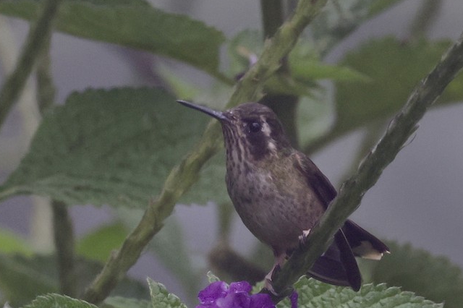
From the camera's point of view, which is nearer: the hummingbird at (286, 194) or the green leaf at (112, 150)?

The hummingbird.

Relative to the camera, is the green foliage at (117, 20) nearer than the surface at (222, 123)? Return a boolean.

False

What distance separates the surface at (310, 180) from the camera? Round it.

42 cm.

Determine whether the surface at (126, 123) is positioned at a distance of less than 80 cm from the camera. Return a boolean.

True

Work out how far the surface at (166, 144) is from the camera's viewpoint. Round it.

54 cm.

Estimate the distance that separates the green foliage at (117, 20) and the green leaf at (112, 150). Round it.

5 cm.

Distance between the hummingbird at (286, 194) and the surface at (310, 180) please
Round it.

1 cm.

